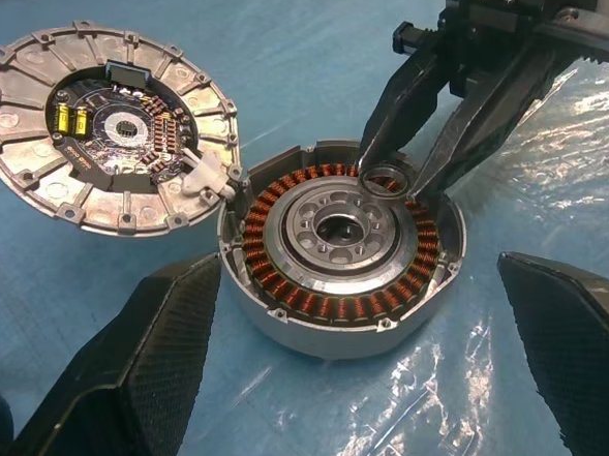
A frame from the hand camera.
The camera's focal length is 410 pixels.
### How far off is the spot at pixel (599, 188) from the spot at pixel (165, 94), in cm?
22.4 cm

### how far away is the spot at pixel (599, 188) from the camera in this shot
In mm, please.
214 mm

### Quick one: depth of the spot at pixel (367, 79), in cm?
28.1 cm

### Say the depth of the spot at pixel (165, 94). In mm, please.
171 mm

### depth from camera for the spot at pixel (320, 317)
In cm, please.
13.7 cm

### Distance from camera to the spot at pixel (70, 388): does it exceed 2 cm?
Yes

